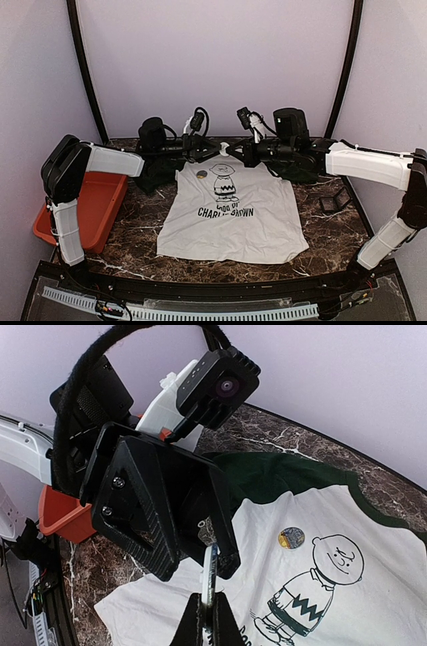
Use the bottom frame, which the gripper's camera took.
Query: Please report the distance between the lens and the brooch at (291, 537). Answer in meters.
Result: Roughly 0.356 meters.
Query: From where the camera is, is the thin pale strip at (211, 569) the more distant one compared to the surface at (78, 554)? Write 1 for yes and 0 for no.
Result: 0
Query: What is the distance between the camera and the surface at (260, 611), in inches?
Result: Roughly 11.5 inches from the viewpoint.
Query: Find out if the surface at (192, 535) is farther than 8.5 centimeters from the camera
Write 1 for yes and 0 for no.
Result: 1
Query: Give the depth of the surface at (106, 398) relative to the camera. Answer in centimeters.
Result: Maybe 18.1 centimeters.
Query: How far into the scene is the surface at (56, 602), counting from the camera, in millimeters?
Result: It's 391 millimeters away.
